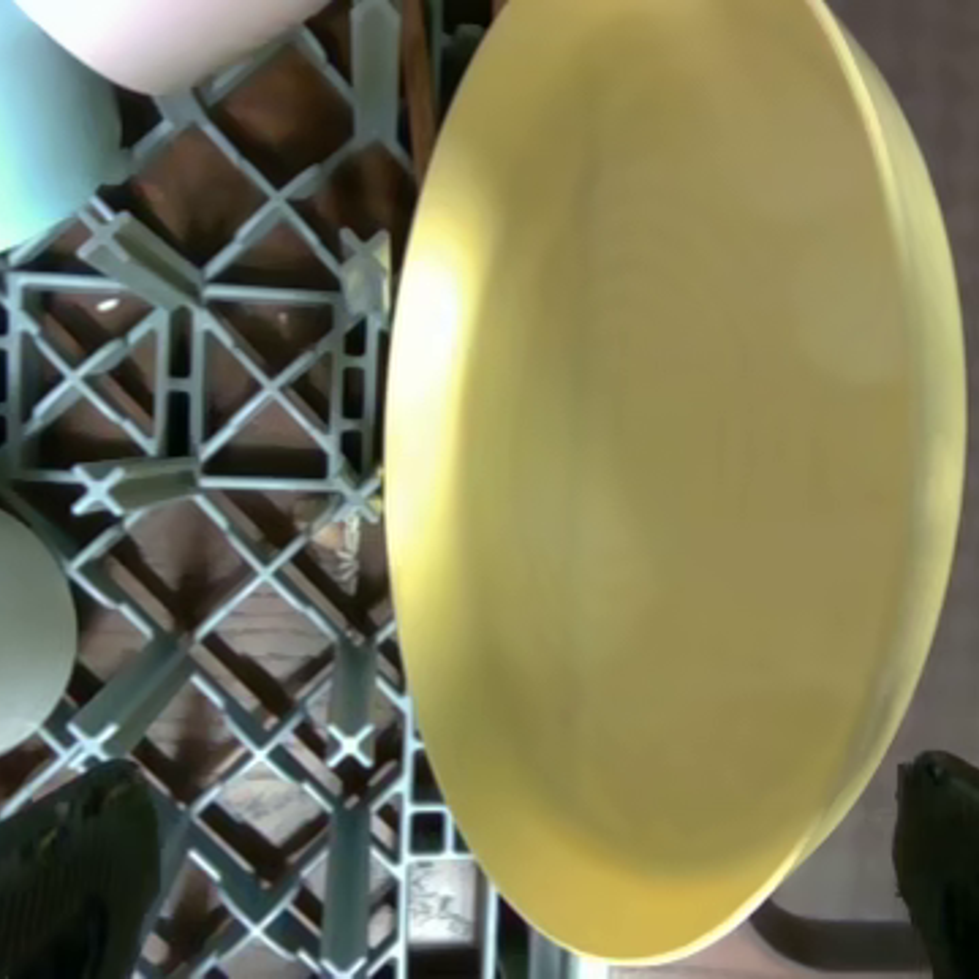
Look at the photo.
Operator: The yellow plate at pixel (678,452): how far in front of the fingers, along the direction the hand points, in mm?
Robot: 85
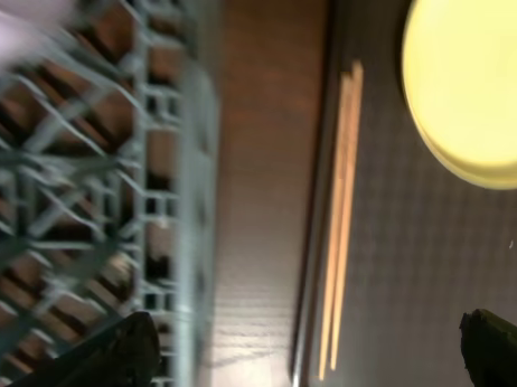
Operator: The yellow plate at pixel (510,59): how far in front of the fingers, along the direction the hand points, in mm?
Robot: 235
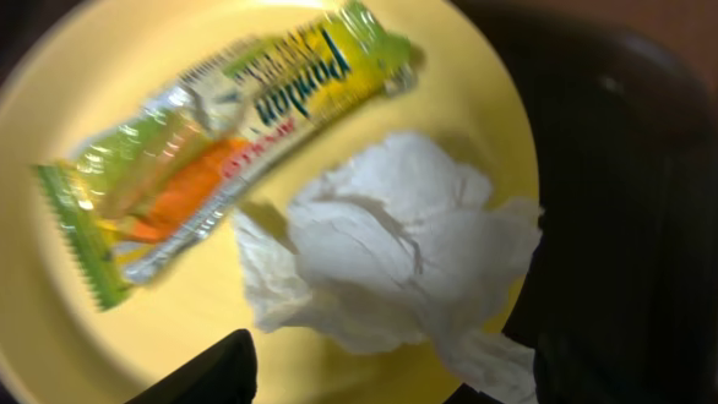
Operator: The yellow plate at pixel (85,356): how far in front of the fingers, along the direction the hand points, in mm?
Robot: 26
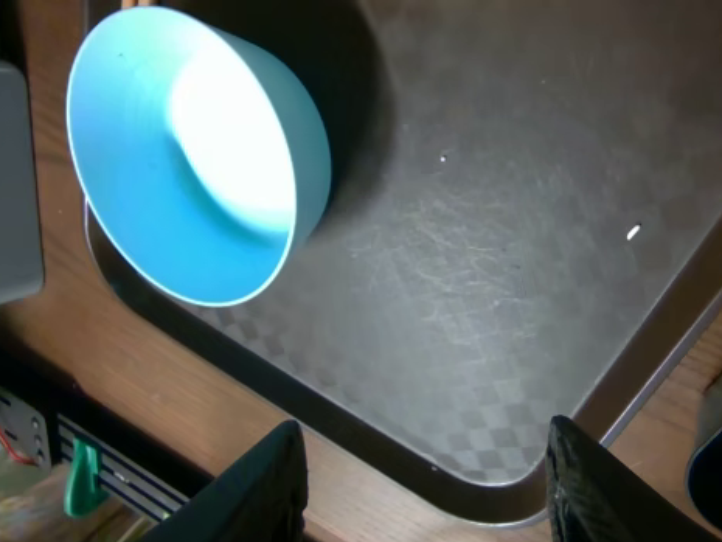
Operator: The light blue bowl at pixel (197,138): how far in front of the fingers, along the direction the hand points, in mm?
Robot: 184
